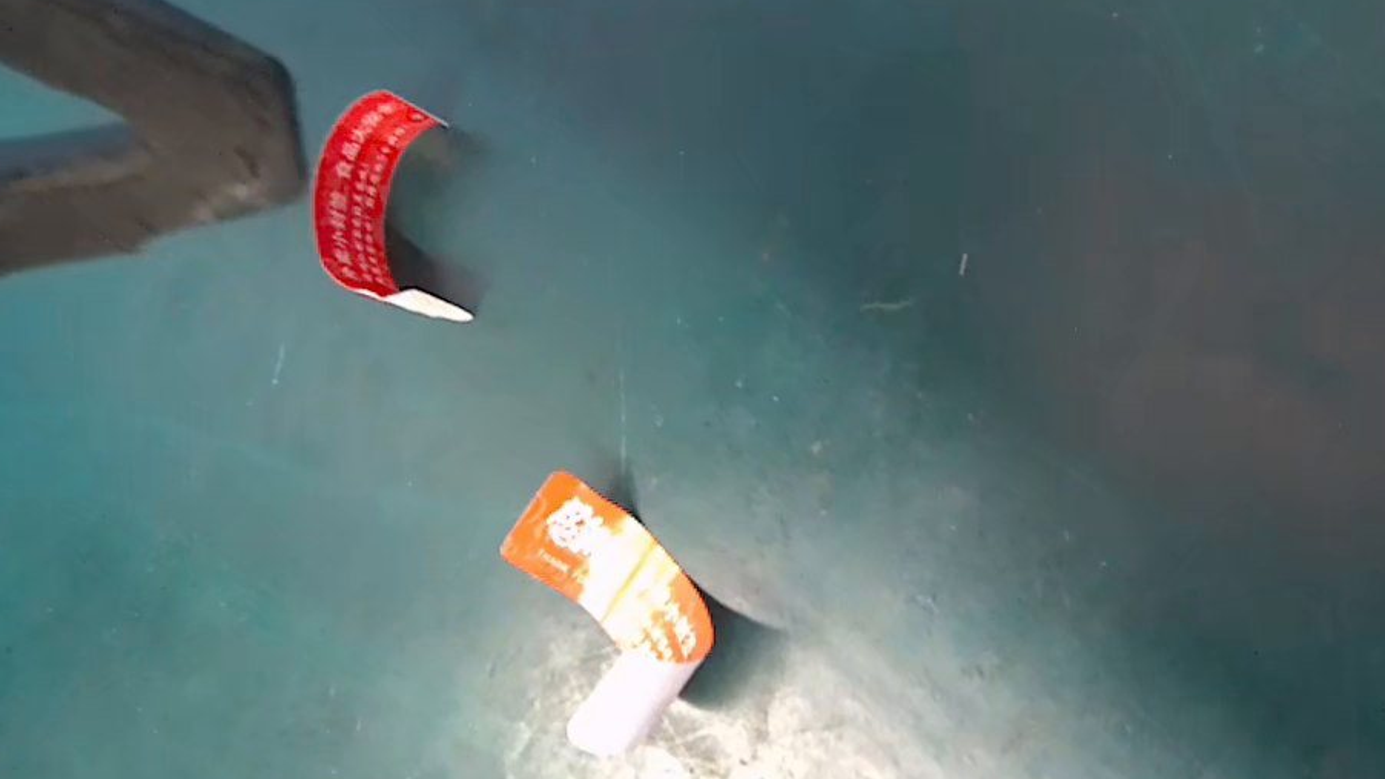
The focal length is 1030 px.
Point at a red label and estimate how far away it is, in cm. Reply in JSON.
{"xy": [386, 120], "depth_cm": 25.1}
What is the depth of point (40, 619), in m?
0.288
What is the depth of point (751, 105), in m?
0.221
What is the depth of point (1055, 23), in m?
0.197
